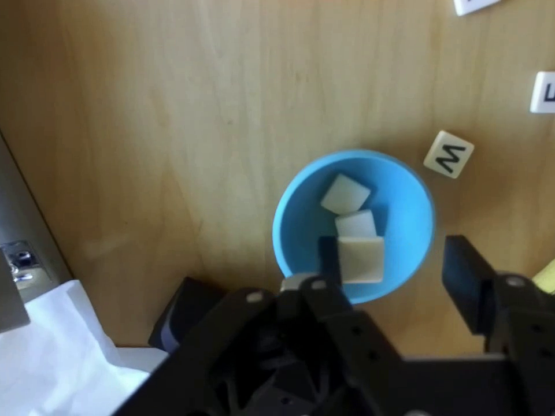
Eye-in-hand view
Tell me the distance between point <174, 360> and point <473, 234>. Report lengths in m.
~0.174 m
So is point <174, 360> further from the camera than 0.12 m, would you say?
No
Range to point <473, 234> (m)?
~0.214 m
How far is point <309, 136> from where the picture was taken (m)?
~0.198 m
